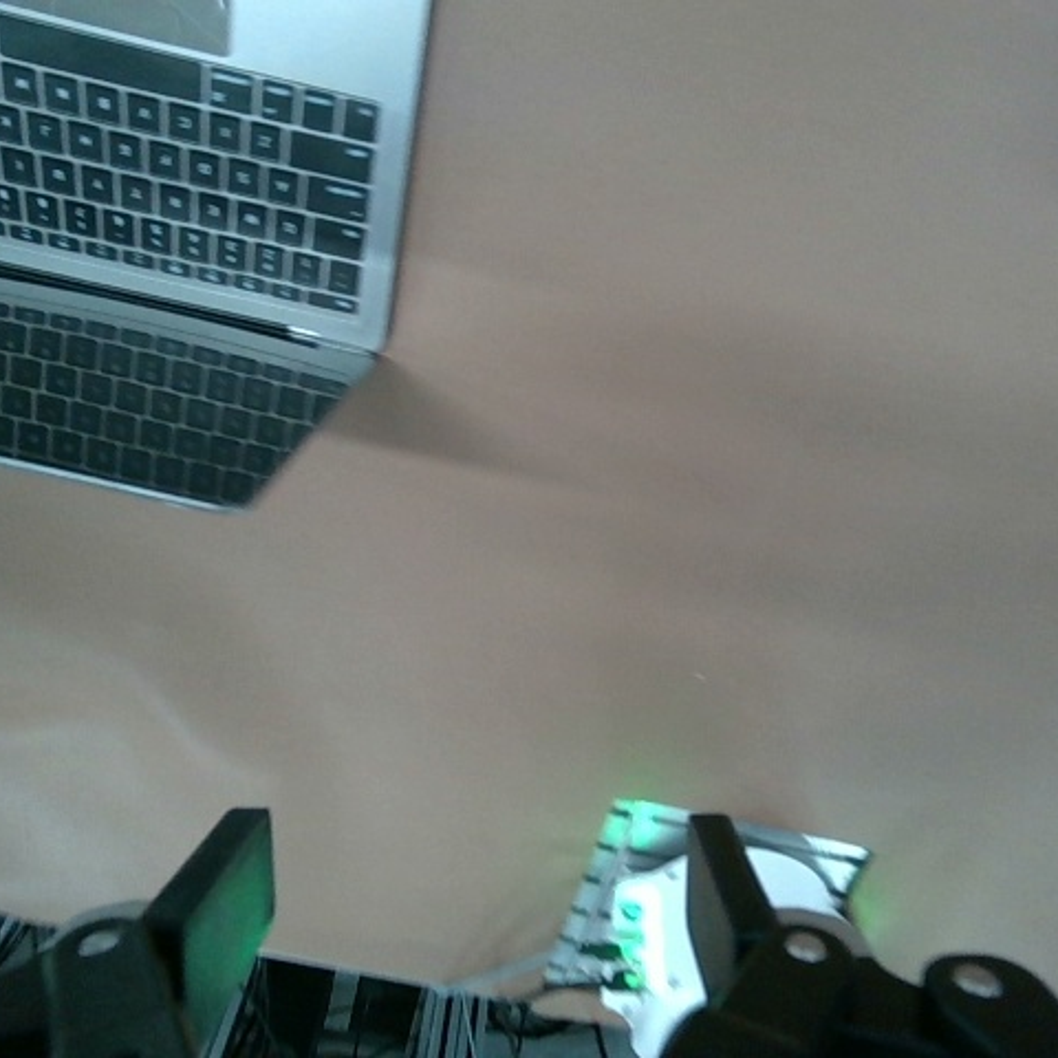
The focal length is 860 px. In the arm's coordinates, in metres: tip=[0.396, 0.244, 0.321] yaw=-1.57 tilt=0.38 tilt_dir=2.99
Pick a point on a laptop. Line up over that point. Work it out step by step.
Laptop: pixel (117, 214)
Going straight down, the gripper lands at: (549, 351)
Gap right in the picture ~ -0.212 m
Gap up in the picture ~ 0.073 m
Picture right, in the arm's axes = (cos(yaw), sin(yaw)) = (cos(-1.57), sin(-1.57)) = (0.001, -1.000)
Picture up, in the arm's axes = (-sin(yaw), cos(yaw)) = (1.000, 0.001)
Move = gap right * picture right + gap up * picture up = -0.212 * (0.001, -1.000) + 0.073 * (1.000, 0.001) = (0.073, 0.212) m
New position = tip + move = (0.396, 0.244) + (0.073, 0.212) = (0.469, 0.456) m
Distance to move = sqrt(0.073**2 + 0.212**2) = 0.224 m
Lined up before moving (within 0.02 m)? 0.224 >= 0.02, so no
